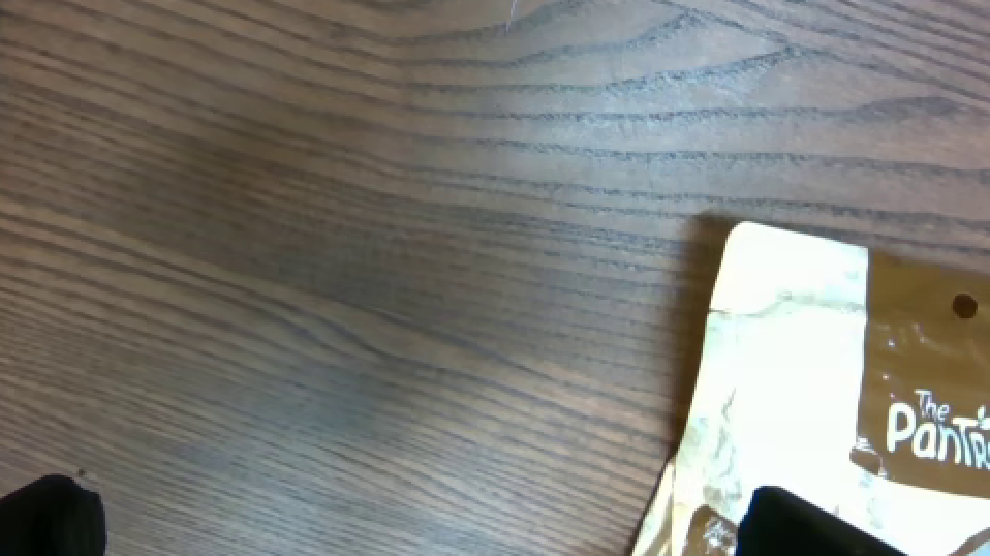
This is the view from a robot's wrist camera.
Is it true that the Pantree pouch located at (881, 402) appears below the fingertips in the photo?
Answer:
No.
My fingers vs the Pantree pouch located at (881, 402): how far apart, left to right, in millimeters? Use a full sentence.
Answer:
The lateral move that lines the hand up with the Pantree pouch located at (881, 402) is 134 mm right.
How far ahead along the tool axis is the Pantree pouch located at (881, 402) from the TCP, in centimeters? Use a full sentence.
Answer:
The forward distance from the fingertips along the approach axis to the Pantree pouch located at (881, 402) is 8.5 cm.
